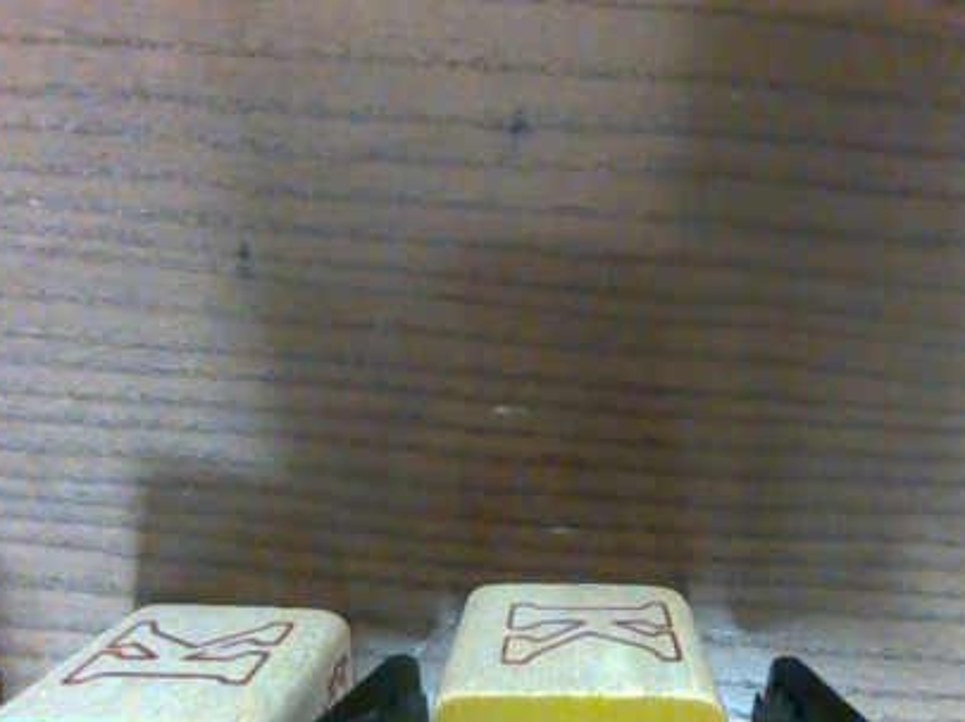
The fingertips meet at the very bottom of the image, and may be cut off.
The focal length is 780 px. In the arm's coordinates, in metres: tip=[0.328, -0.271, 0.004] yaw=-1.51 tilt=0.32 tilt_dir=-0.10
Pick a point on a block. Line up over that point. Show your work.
Block: pixel (582, 718)
Where the gripper would land: (577, 703)
Error right in the picture ≈ -0.001 m
Error up in the picture ≈ 0.008 m
Picture right, in the arm's axes = (cos(yaw), sin(yaw)) = (cos(-1.51), sin(-1.51)) = (0.061, -0.998)
Picture up, in the arm's axes = (-sin(yaw), cos(yaw)) = (0.998, 0.061)
Move = error right * picture right + error up * picture up = -0.001 * (0.061, -0.998) + 0.008 * (0.998, 0.061) = (0.008, 0.001) m
Target = tip + move = (0.328, -0.271) + (0.008, 0.001) = (0.336, -0.270) m
Distance to move = sqrt(0.008^2 + 0.001^2) = 0.008 m
Lined up before moving (within 0.02 m)? 0.008 < 0.02, so yes
